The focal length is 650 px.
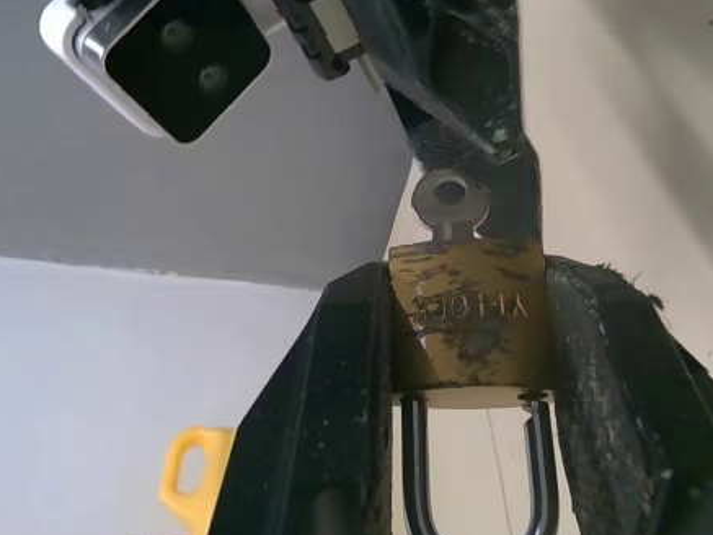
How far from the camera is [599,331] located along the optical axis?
0.071 metres

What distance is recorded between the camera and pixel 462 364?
87 millimetres

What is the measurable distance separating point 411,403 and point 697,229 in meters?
0.165

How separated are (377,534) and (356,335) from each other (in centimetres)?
2.2

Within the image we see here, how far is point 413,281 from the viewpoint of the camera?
0.094 metres

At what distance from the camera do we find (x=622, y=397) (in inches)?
2.51

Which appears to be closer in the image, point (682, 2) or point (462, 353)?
point (462, 353)

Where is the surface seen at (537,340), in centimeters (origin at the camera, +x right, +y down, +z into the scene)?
(2.5, 1.0, 8.7)

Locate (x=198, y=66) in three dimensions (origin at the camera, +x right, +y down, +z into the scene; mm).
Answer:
(-40, -52, 166)

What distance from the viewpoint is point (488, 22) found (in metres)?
0.100

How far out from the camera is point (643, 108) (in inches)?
9.76

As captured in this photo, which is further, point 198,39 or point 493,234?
point 198,39

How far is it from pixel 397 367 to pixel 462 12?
58 mm

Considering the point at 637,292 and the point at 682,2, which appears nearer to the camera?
the point at 637,292

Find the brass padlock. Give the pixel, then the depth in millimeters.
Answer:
[470,335], 88 millimeters

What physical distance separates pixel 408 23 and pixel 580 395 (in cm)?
6.2

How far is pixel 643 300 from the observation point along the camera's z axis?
0.075 metres

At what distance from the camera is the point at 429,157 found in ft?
0.371
